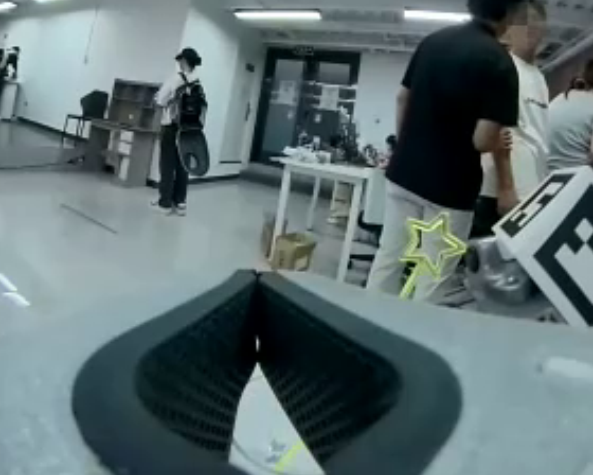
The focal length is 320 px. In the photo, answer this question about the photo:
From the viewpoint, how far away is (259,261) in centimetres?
254.8

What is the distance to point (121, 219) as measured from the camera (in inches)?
102.99

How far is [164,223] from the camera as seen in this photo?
2.797 metres

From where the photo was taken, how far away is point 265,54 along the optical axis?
432.6cm

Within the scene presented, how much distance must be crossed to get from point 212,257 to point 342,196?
2.023 m

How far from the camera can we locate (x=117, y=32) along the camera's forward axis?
3.352m

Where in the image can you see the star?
(428, 253)

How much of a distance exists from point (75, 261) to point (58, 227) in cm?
56.8

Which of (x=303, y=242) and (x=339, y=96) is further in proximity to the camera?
(x=339, y=96)

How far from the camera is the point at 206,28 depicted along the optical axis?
344.0 centimetres

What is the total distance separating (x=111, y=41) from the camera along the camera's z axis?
3411mm

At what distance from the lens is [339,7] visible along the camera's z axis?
335.5 centimetres

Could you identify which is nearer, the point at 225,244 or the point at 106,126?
the point at 225,244

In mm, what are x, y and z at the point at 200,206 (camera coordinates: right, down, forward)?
(-1052, -304, 3449)

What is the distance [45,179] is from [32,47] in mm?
3272

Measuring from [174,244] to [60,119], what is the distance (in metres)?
3.604

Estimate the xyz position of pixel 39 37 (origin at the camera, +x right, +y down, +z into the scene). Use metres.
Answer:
(-4.516, -3.129, 3.702)

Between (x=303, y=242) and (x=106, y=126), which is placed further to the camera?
(x=106, y=126)
